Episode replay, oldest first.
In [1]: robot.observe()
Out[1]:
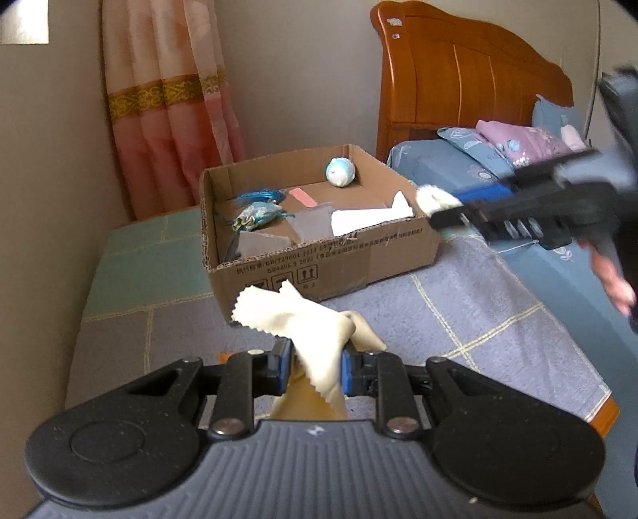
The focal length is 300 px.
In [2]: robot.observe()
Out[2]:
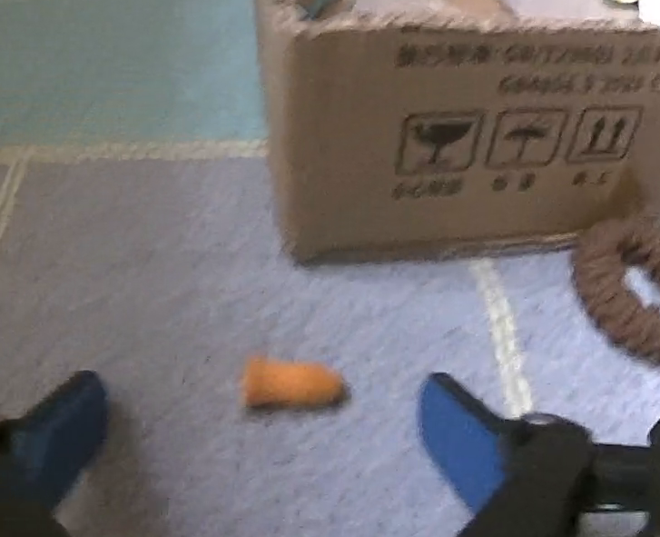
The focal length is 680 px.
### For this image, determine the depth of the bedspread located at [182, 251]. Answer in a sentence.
The depth is 0.191 m.

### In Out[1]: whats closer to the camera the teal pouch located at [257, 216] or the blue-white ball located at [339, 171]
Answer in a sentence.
I'd say the teal pouch.

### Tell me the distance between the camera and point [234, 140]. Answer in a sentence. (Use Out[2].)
It's about 0.224 m away.

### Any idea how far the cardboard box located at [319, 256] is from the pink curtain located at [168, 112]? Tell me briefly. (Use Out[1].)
Somewhere around 0.565 m.

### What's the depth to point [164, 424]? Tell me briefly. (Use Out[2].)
About 0.156 m.

